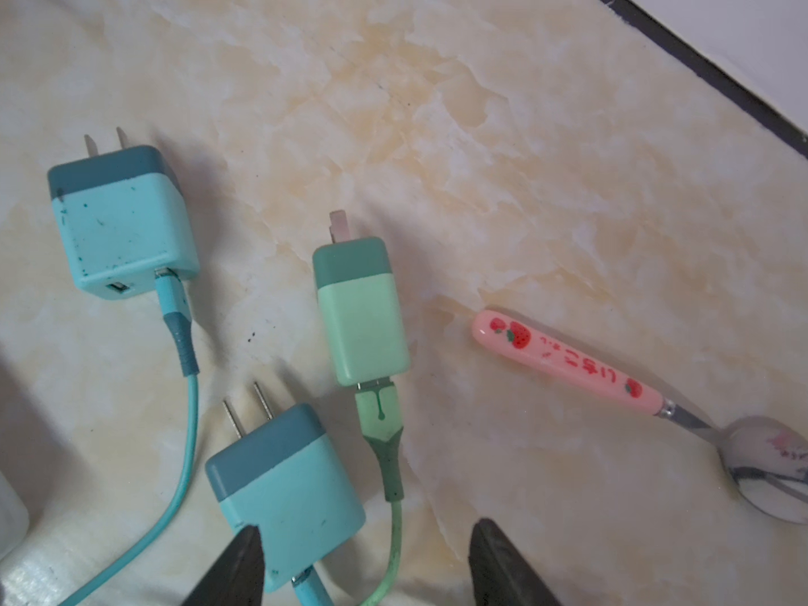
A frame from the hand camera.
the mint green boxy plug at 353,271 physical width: 26 millimeters
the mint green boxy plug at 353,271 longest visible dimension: 45 millimeters
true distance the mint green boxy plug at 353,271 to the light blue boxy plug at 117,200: 91 millimeters
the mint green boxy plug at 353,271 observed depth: 130 millimeters
